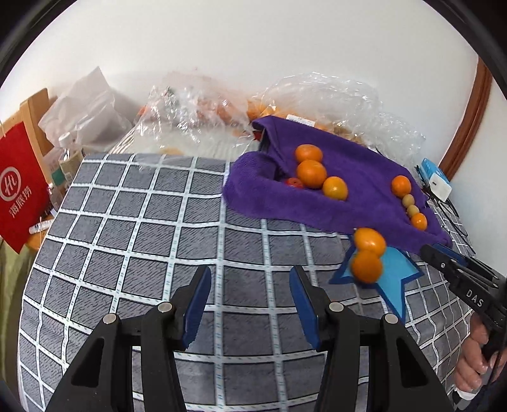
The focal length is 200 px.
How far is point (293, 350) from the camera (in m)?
0.12
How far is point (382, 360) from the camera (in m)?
0.04
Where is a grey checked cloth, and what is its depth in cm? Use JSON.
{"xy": [136, 223], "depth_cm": 16.8}
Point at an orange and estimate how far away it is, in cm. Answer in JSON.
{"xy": [310, 172], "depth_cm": 22.5}
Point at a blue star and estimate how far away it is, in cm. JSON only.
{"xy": [400, 269], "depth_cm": 18.7}
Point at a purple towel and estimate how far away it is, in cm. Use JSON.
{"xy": [256, 190], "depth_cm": 18.4}
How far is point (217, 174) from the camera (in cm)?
23.0
